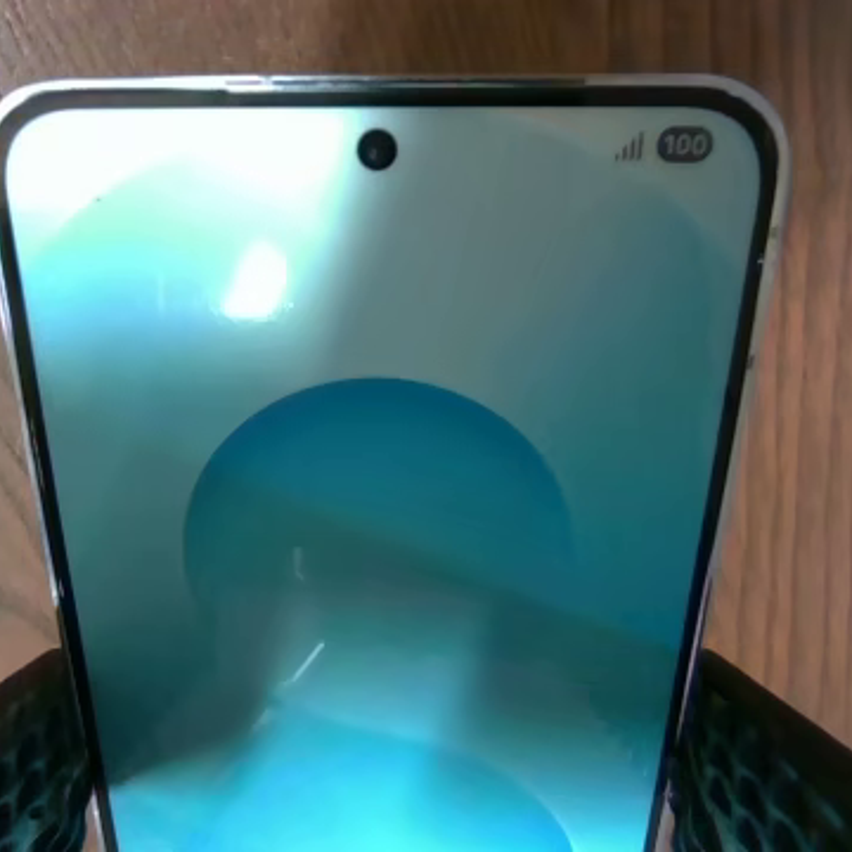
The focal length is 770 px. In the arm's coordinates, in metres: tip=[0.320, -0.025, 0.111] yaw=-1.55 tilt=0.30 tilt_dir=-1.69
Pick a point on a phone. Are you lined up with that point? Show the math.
Phone: at (386, 294)
Going straight down, the gripper lands at: (360, 698)
Error right in the image ≈ 0.003 m
Error up in the image ≈ 0.051 m
Image right, in the arm's axes = (cos(yaw), sin(yaw)) = (cos(-1.55), sin(-1.55)) = (0.021, -1.000)
Image up, in the arm's axes = (-sin(yaw), cos(yaw)) = (1.000, 0.021)
Move = error right × image right + error up × image up = 0.003 × (0.021, -1.000) + 0.051 × (1.000, 0.021) = (0.051, -0.002) m
Target = tip + move = (0.320, -0.025) + (0.051, -0.002) = (0.371, -0.027) m
Distance to move = √(0.051² + (-0.002)²) = 0.051 m
Lined up (within 0.02 m)? 0.051 ≥ 0.02, so no
